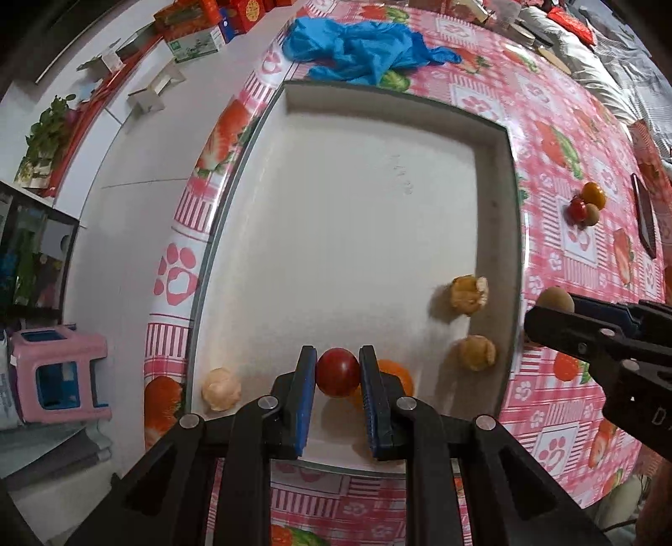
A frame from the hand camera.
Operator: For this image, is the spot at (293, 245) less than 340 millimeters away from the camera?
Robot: Yep.
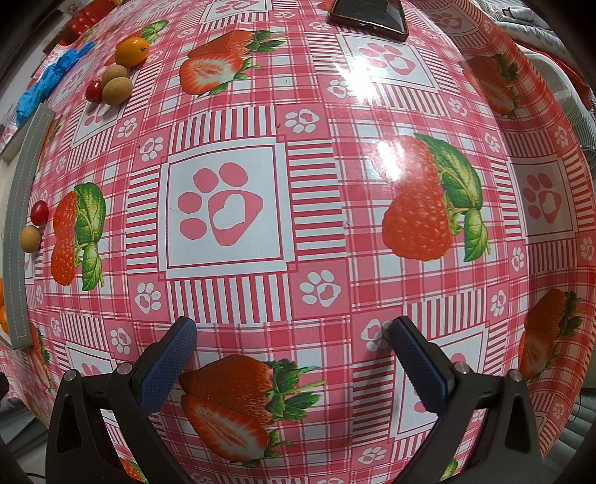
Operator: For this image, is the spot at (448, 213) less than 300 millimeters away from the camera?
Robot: Yep.
